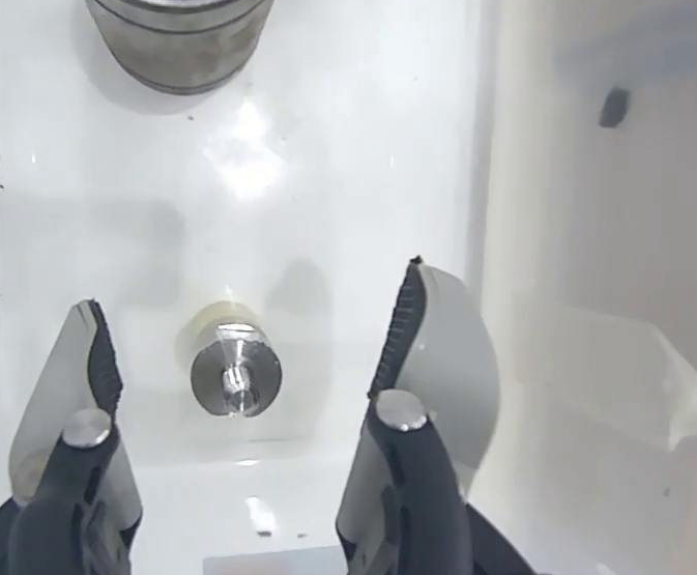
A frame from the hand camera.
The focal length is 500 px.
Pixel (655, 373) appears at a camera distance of 0.130 meters.
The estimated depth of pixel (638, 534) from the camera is 0.134 meters.
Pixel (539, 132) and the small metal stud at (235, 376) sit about 0.122 meters from each other.
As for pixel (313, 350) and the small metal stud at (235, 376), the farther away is pixel (313, 350).
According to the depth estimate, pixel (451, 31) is 0.180 meters from the camera.
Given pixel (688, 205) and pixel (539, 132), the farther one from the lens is pixel (539, 132).
